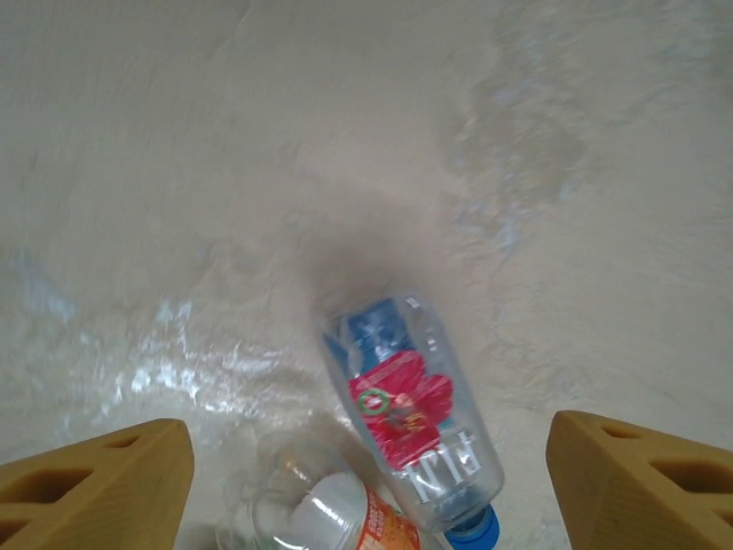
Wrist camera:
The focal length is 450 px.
What's the depth to point (196, 165)? Answer in a sentence. Point (196, 165) sits about 19.6 centimeters away.
Locate a blue-capped bottle with one point. (415, 426)
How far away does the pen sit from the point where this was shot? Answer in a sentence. The camera can't see the pen from here.
